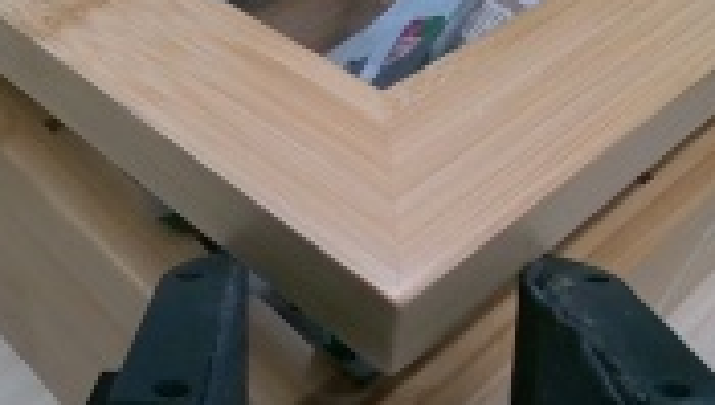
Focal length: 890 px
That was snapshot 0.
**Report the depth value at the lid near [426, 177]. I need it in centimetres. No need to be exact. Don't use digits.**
Nine centimetres

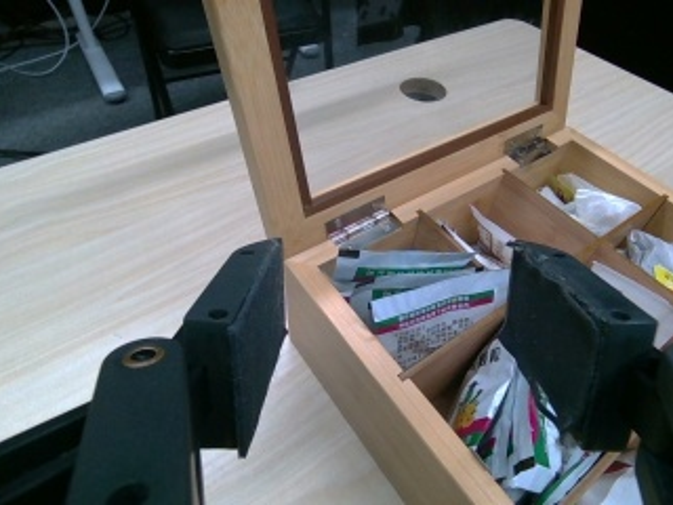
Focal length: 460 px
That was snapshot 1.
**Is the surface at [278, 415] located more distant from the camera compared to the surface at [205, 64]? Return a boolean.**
False

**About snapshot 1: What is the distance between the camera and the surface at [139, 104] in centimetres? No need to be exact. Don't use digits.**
One hundred fifty-four centimetres

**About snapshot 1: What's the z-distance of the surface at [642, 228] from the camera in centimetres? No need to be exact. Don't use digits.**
Twenty-seven centimetres

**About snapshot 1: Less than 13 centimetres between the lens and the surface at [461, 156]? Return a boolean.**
False

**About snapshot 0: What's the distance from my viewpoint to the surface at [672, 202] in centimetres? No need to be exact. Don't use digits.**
Fifteen centimetres

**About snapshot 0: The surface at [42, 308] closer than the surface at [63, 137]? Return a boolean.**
False

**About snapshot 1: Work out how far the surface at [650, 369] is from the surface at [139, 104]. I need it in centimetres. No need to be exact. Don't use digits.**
One hundred seventy centimetres

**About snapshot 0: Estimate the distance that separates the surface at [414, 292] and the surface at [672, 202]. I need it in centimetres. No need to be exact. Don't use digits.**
Eight centimetres

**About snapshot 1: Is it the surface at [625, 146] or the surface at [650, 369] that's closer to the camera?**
The surface at [650, 369]

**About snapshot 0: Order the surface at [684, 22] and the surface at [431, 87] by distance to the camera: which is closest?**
The surface at [431, 87]

